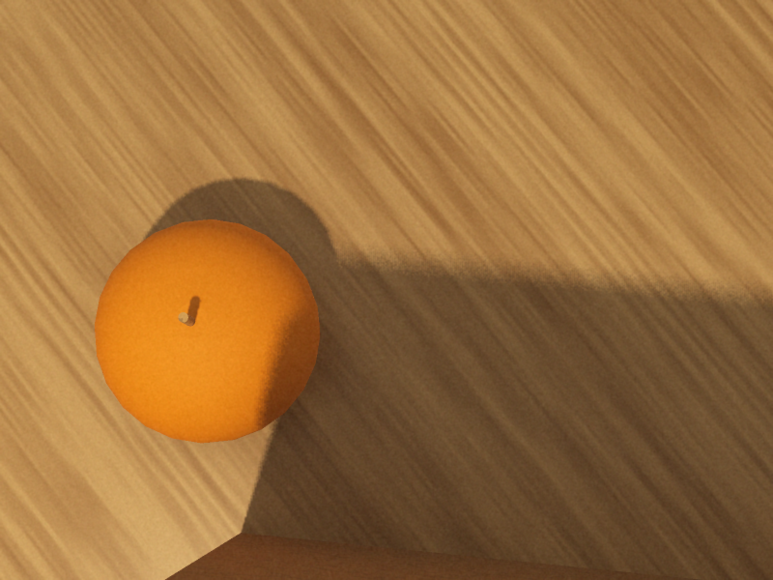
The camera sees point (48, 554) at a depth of 35 centimeters.
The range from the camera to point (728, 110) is 36 centimeters.
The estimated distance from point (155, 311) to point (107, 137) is 9 centimeters.
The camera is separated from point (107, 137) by 36 centimeters.
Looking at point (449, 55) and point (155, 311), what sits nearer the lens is point (155, 311).
